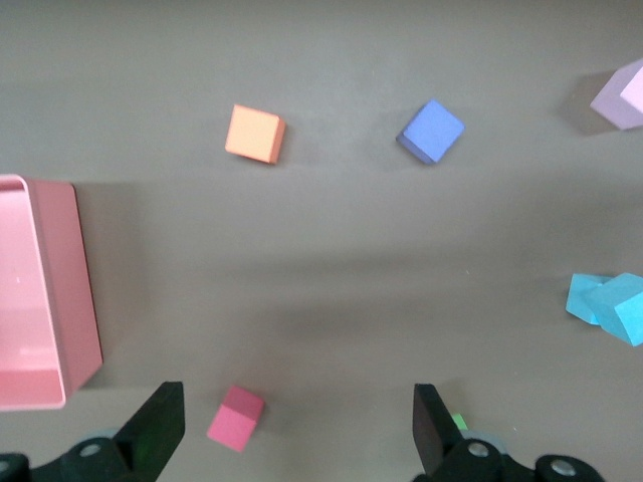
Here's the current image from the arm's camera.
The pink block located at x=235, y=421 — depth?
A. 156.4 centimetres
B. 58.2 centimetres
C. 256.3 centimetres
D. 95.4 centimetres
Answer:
B.
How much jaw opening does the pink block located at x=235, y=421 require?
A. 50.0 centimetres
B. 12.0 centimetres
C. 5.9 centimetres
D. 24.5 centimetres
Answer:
C.
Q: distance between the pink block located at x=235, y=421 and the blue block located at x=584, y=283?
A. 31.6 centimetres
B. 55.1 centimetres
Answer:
B.
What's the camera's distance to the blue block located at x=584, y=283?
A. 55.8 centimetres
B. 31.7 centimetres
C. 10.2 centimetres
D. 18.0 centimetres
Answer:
A.
